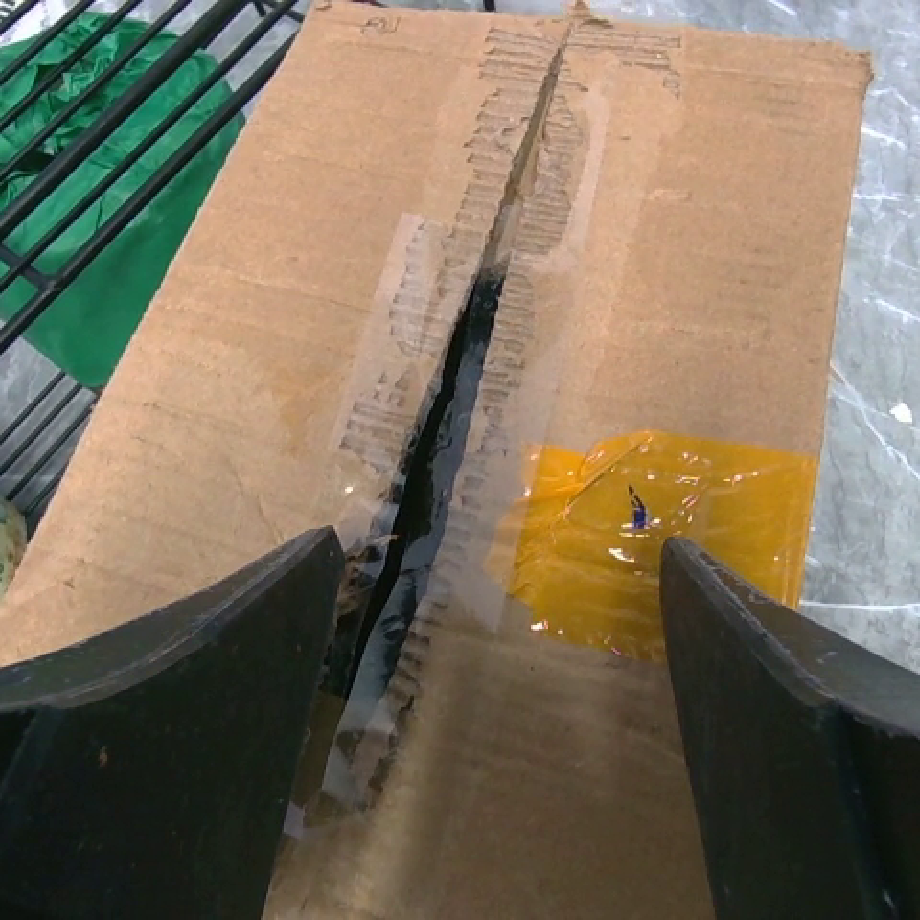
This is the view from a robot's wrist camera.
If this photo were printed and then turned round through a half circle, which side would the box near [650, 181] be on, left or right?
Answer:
left
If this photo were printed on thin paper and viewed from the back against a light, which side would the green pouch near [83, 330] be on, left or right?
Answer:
right
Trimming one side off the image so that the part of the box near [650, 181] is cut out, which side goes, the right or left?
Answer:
right
